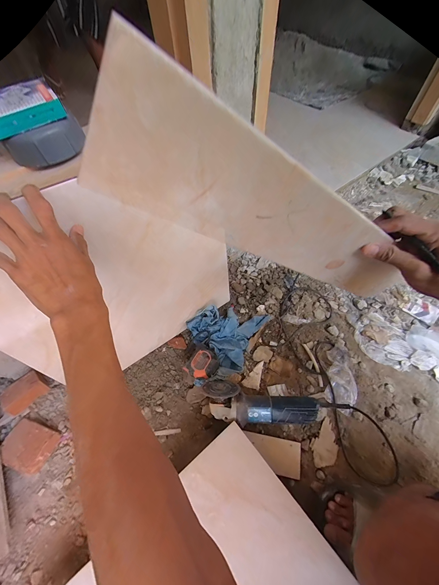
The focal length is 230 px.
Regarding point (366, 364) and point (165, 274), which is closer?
point (165, 274)

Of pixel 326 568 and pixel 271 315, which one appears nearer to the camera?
pixel 326 568

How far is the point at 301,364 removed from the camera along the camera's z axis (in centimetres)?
69.8

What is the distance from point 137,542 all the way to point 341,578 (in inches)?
19.57

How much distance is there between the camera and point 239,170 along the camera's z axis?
0.657 ft

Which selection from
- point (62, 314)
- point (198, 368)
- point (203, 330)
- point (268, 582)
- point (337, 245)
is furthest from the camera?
point (203, 330)

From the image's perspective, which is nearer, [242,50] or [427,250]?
[427,250]

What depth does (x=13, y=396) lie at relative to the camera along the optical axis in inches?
23.96

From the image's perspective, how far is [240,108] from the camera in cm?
51.9

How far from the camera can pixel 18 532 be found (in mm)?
503

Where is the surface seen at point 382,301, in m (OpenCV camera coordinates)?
(0.552, 0.031, 0.795)

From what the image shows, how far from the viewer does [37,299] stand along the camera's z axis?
27.4 centimetres

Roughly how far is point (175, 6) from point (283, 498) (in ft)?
2.886

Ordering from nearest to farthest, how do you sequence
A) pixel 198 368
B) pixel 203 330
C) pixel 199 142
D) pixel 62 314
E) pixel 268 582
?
pixel 199 142 < pixel 62 314 < pixel 268 582 < pixel 198 368 < pixel 203 330

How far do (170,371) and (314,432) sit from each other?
1.351 ft

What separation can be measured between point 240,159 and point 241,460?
1.868 feet

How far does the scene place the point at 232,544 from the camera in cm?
44.2

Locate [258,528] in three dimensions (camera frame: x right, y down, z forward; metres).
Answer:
(0.076, 0.456, 0.454)

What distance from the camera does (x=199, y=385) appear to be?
2.140 feet

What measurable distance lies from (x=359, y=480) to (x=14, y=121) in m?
0.928

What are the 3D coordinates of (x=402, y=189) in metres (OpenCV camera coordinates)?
(0.924, -0.520, 1.187)

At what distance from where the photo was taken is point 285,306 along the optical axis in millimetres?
791

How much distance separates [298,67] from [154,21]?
227.3 centimetres
